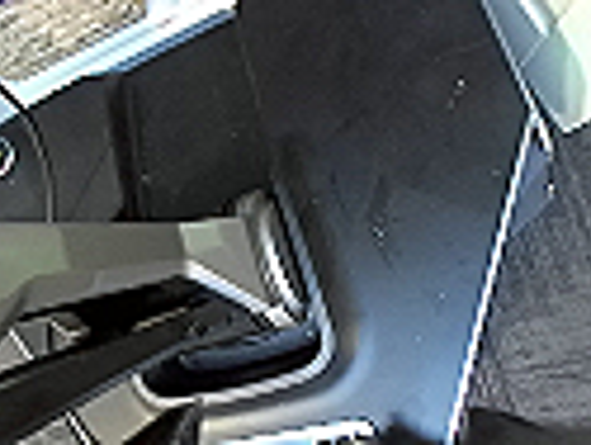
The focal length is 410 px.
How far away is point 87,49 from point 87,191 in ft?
1.225

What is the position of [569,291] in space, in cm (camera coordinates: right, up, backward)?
(39.3, -9.9, -61.8)

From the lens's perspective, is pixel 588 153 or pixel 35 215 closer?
pixel 35 215

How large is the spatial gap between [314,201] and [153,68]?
0.308 meters

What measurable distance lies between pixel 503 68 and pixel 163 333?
362mm

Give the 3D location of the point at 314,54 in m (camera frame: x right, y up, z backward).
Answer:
(0.019, 0.175, -0.435)

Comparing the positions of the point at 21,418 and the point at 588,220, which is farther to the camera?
the point at 588,220

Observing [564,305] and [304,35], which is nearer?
[304,35]

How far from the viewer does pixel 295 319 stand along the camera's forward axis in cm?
35.6

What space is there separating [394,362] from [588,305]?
1.324ft

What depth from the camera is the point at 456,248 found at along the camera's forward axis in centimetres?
37.4

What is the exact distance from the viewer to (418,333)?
0.374 metres

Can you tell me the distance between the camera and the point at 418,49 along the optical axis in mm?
404

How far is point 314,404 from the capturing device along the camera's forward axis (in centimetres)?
39.0

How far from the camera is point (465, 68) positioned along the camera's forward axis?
0.390 meters

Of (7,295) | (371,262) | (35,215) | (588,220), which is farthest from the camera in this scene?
(588,220)

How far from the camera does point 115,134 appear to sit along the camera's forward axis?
50.1 centimetres

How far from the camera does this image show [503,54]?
38.2 centimetres

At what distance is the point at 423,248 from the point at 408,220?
0.029 meters

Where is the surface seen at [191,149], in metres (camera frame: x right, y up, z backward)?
(-0.127, 0.089, -0.494)

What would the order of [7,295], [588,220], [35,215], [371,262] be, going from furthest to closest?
[588,220] → [35,215] → [371,262] → [7,295]

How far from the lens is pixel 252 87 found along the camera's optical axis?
0.485 metres

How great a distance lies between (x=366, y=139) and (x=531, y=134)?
141mm
